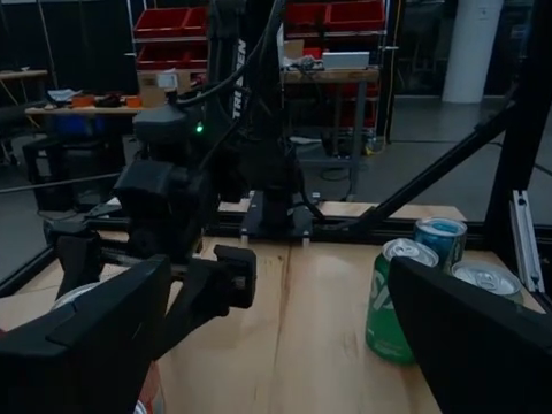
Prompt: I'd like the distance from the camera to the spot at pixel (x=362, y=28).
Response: 3.582 metres

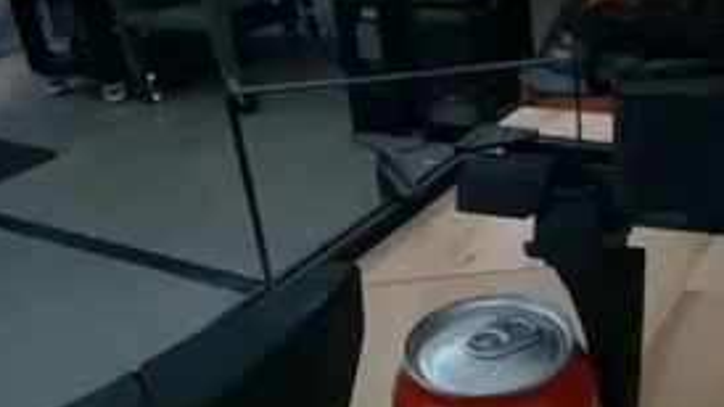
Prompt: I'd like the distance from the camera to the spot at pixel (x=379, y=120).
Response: 3.447 metres

